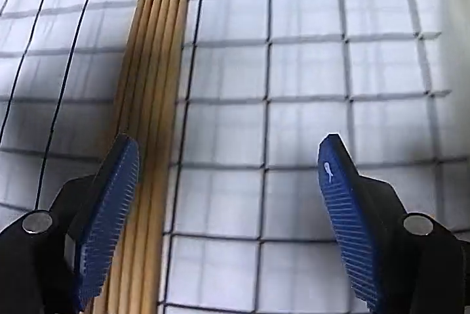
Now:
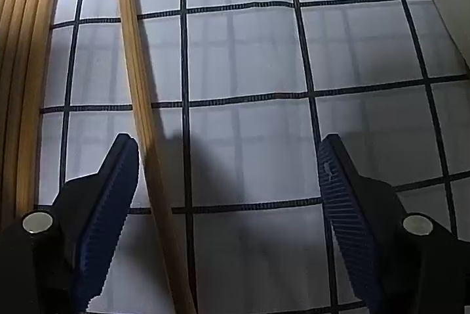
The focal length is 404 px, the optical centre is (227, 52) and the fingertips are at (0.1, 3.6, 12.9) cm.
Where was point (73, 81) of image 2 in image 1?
[185, 148]
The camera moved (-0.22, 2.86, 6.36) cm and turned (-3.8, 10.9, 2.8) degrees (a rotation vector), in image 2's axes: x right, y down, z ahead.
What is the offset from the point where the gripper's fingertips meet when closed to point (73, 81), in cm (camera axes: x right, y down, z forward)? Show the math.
In image 1: (185, 148)
Lens distortion: small
Without the rotation = (185, 148) rotated by (3.8, -10.9, -2.8) degrees = (110, 127)
Disparity in y = 127 - 81 = 46 px
Pixels from centre = 127 - 52 = 75 px
Depth = (focal length × move down - pixels from centre × move ahead) / disparity = (404 × 2.86 - 75 × 6.36) / 46 = (1155.44 - 477) / 46 = 678.44 / 46 = 14.7 cm
Right of the camera ≈ -6.0 cm
Down from the camera ≈ 1.1 cm
Offset = (right, down, depth) - fingertips = (-6.0, 1.1, 14.7) - (0.1, 3.6, 12.9) = (-6.1, -2.5, 1.8) cm
Between the fingers? no
